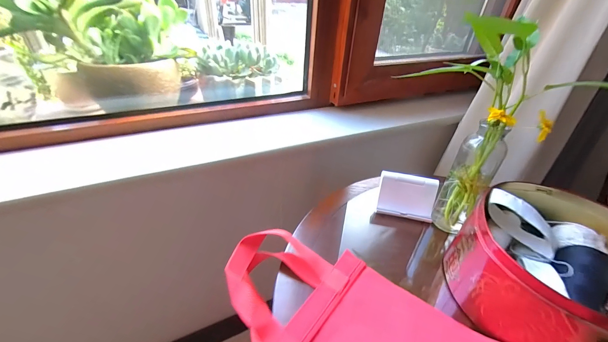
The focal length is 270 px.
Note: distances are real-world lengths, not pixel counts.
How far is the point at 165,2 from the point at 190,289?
38.38 inches

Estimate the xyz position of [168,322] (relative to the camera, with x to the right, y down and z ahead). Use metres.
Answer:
(-0.512, 0.570, 1.025)

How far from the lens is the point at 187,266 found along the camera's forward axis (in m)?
1.03

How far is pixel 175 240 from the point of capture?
0.94m

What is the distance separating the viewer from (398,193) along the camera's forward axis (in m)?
0.48

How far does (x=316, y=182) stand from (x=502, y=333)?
42.1 cm

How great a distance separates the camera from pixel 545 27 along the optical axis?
0.52 m

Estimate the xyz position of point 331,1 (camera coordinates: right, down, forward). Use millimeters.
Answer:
(58, -355, 570)

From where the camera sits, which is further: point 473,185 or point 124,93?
point 124,93

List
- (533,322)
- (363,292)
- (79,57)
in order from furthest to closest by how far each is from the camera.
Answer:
(79,57)
(363,292)
(533,322)

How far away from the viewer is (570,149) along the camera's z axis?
637 millimetres

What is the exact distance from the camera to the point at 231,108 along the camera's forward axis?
2.063ft

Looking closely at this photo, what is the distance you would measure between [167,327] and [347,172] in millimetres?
932

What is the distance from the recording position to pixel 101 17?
0.54 meters

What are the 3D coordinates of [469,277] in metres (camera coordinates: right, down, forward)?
(0.204, 0.131, 0.335)

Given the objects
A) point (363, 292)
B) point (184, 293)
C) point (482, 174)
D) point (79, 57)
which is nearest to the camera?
point (363, 292)

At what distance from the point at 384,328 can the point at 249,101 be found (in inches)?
21.88

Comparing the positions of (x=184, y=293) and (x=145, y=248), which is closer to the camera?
(x=145, y=248)

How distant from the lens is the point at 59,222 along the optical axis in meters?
0.53

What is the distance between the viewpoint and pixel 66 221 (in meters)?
0.55

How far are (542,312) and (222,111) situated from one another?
0.61 meters

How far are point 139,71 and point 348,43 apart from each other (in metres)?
0.44

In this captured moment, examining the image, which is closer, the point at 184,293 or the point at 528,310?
the point at 528,310
